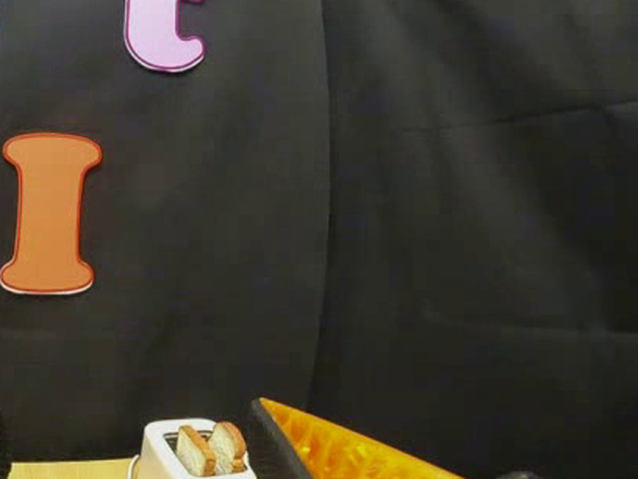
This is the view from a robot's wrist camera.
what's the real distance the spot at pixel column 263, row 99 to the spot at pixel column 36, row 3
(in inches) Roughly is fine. 19in
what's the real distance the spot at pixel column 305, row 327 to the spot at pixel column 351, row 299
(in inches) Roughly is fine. 5in
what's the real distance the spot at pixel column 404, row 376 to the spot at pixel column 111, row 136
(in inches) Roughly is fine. 29in
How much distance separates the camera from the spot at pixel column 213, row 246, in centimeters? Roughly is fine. 92cm
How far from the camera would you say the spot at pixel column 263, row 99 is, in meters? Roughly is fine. 0.96m
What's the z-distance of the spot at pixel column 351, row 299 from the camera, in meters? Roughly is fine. 1.02m
